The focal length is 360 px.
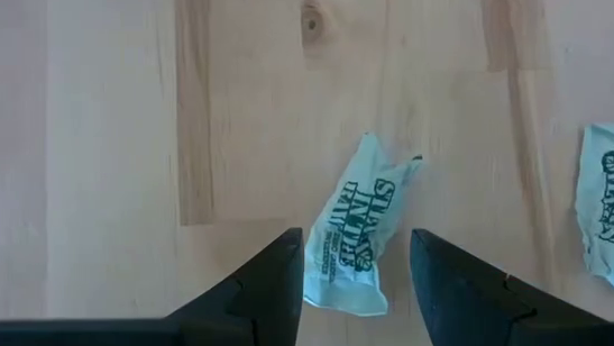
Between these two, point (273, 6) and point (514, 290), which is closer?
point (514, 290)

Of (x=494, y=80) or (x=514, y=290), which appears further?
(x=494, y=80)

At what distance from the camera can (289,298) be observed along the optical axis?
3.16 inches

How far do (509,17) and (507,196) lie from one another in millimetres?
64

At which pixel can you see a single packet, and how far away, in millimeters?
[350,239], 110 millimeters

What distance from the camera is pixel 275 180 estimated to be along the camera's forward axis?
12.2 centimetres

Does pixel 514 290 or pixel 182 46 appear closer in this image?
pixel 514 290

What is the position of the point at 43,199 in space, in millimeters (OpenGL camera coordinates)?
(-87, -9, -124)

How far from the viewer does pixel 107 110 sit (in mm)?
126

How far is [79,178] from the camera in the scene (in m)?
0.12

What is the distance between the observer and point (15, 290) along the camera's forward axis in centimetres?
12.1

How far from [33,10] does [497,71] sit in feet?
0.53

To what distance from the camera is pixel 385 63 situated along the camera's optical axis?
126 mm

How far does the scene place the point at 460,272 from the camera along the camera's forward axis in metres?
0.07

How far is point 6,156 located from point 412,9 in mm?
147

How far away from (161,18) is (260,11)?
0.114ft

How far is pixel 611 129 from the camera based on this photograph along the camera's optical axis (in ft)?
0.39

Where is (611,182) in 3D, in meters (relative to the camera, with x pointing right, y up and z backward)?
(0.101, -0.003, -0.114)
